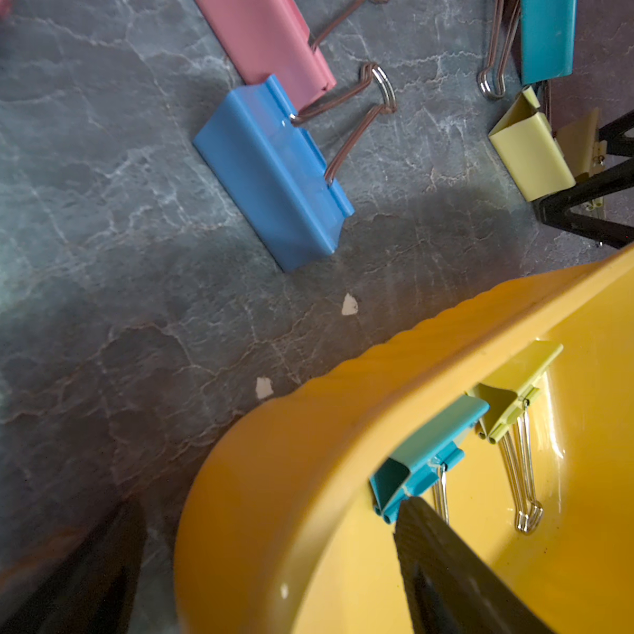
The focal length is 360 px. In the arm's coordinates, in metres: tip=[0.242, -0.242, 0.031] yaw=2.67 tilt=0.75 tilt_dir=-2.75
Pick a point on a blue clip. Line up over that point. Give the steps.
Blue clip: pixel (406, 476)
Where the gripper would land: (234, 486)
Offset right in the image ≈ 0.055 m
Offset up in the image ≈ -0.001 m
Image right, in the arm's axes = (cos(yaw), sin(yaw)) = (cos(2.67), sin(2.67)) = (-0.891, 0.454)
Image up, in the arm's axes = (-sin(yaw), cos(yaw)) = (-0.454, -0.891)
Move = offset right · image right + offset up · image up = 0.055 · (-0.891, 0.454) + (-0.001) · (-0.454, -0.891) = (-0.049, 0.026) m
Goal = tip + move = (0.242, -0.242) + (-0.049, 0.026) = (0.193, -0.216) m
Distance to move = √((-0.049)² + 0.026²) = 0.055 m
Lined up to begin with (within 0.02 m)? 0.055 ≥ 0.02, so no
